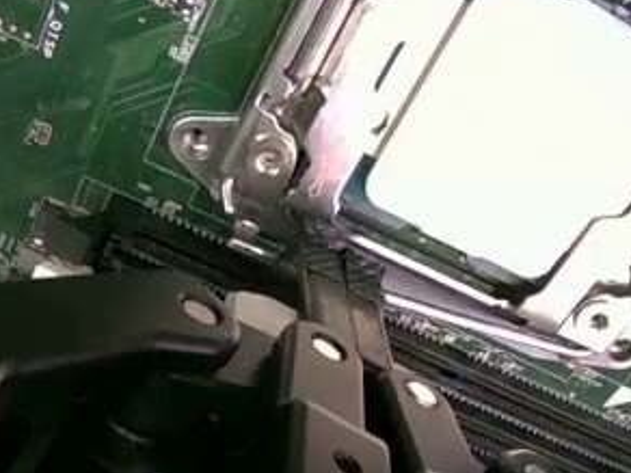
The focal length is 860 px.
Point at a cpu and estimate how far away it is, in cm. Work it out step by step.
Position in the image: (532, 128)
Edge pixels: (460, 249), (606, 14)
Size in pixels = sqrt((606 - 460)**2 + (249 - 14)**2) = 277 px
True size ~ 4.4 cm
Depth = focal length * true size / size in pixels = 860 * 4.4 / 277 = 13.7 cm
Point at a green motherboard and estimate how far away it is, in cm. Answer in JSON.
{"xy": [65, 48], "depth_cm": 14.4}
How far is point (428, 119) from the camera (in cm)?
14.0
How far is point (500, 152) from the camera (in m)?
0.142
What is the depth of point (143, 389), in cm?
10.5
